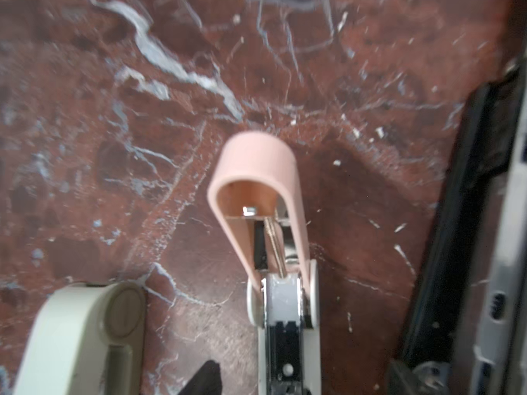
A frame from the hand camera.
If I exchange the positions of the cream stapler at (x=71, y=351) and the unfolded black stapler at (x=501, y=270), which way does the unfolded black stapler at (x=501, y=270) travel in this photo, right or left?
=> left
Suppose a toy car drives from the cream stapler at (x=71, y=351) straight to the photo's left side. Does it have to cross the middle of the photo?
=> no
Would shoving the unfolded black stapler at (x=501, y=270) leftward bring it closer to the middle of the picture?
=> yes
